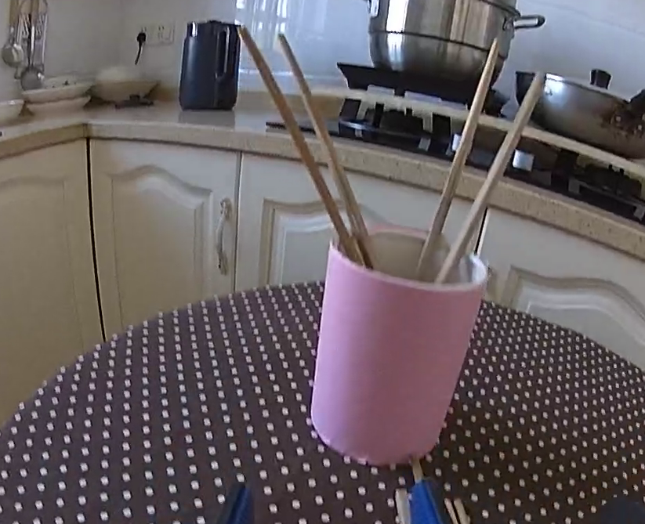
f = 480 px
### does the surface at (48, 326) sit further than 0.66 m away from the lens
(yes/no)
yes

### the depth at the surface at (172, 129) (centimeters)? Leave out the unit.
83.7

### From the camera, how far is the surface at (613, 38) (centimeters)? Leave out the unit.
92.3

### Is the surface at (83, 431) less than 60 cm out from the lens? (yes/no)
yes

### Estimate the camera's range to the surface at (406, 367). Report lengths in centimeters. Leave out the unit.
22.5

